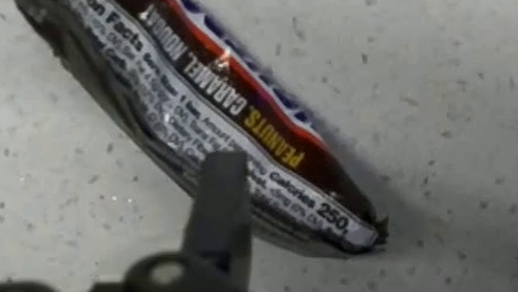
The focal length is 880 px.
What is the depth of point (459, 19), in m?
0.245
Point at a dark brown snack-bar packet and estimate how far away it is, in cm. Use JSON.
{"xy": [196, 100], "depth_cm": 23.4}
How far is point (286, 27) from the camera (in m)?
0.247
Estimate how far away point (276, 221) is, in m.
0.231
